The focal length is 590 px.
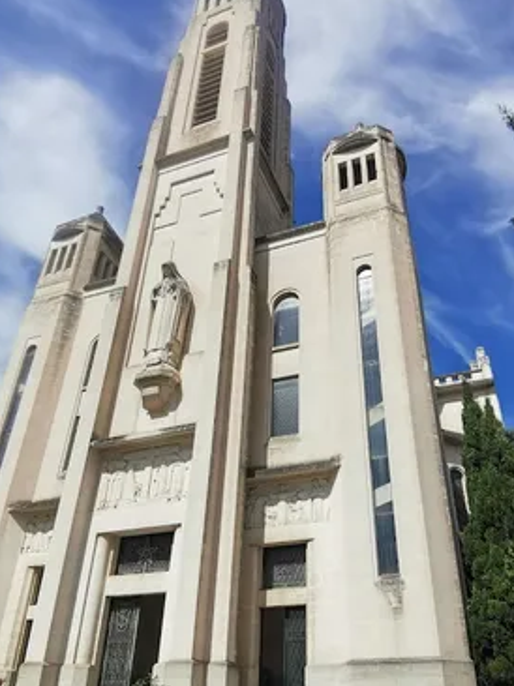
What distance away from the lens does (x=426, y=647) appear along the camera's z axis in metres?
9.86

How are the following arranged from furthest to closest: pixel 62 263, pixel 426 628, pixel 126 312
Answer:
pixel 62 263
pixel 126 312
pixel 426 628

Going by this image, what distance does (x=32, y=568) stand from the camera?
15.1 meters

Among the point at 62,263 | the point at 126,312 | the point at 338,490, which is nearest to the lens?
the point at 338,490

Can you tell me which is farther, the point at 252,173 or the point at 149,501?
the point at 252,173

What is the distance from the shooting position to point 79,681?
11881 millimetres

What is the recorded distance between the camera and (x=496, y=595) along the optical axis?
11213mm

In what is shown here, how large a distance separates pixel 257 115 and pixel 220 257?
756 cm

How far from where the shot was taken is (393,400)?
12.6 meters

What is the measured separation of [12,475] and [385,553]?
10268mm

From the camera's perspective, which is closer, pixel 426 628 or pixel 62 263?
pixel 426 628

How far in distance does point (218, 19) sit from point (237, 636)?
77.4 feet

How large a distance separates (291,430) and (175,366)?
344 centimetres

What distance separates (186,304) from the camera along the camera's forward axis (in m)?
16.2

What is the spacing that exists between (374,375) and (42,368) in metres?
10.2

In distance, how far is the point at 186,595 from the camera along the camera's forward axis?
11202 millimetres

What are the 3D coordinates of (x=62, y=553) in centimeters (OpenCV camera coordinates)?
(-429, 470, 1312)

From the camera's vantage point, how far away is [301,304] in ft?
53.3

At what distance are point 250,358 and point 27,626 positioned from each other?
28.1 ft

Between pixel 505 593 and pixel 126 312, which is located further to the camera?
pixel 126 312

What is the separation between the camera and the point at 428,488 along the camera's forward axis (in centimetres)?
1137

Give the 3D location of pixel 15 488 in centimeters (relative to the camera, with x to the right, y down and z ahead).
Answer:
(-641, 391, 1596)

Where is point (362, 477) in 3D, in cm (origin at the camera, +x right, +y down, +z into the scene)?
(223, 282, 1212)
